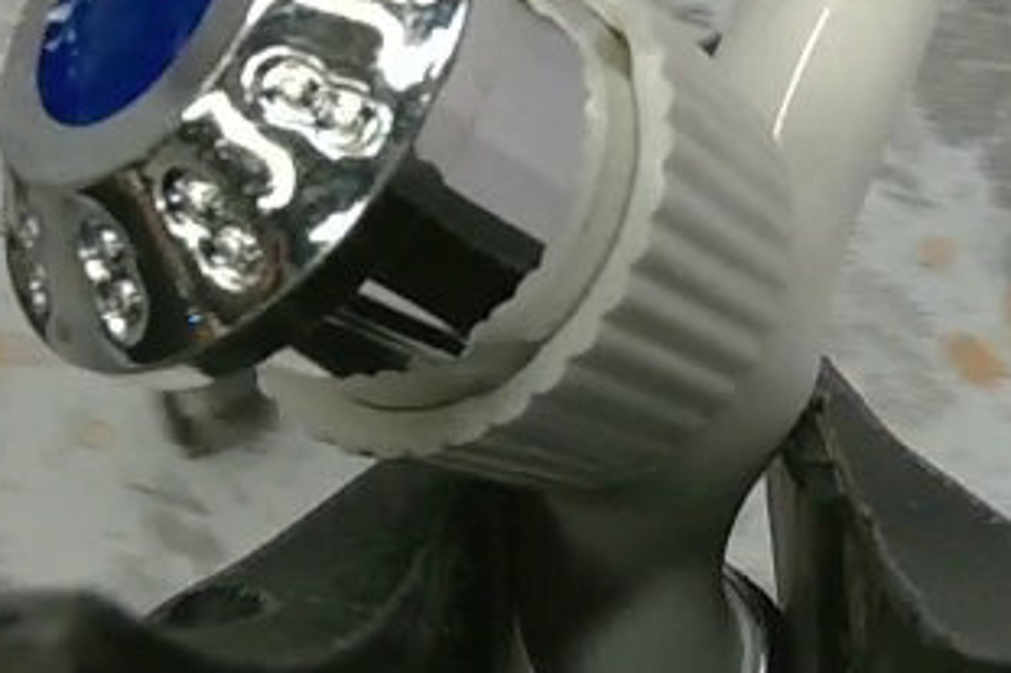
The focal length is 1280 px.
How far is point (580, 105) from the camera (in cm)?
8.8
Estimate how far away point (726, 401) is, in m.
0.10
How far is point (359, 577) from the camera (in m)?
0.08
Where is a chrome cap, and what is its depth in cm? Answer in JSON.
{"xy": [297, 95], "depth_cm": 7.9}
